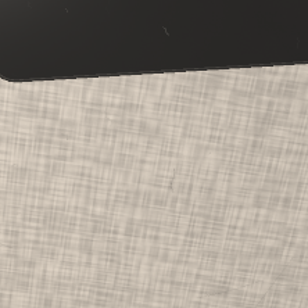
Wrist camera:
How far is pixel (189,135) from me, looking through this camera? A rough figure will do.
I'd say 44 cm.
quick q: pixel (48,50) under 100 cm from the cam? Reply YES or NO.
YES
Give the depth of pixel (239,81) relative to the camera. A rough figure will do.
43 cm from the camera.
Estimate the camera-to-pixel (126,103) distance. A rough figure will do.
Estimated at 43 cm.
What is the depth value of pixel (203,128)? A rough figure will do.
Maybe 44 cm.
